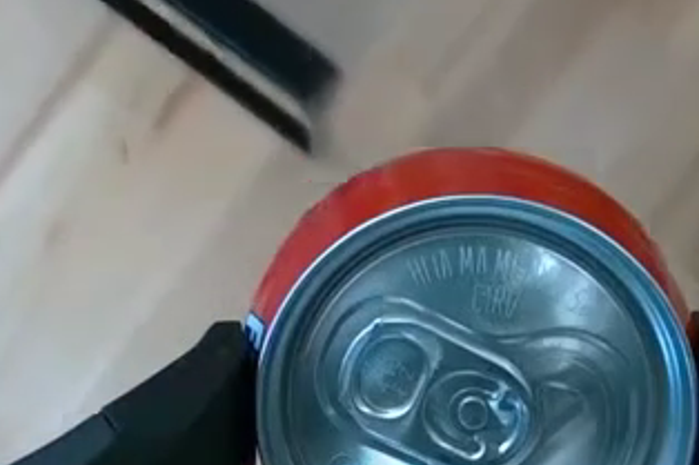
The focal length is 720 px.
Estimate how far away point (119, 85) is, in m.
0.331
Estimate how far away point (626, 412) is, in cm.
9.3
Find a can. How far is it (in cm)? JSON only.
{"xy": [468, 317], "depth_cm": 9.3}
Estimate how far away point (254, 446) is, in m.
0.095
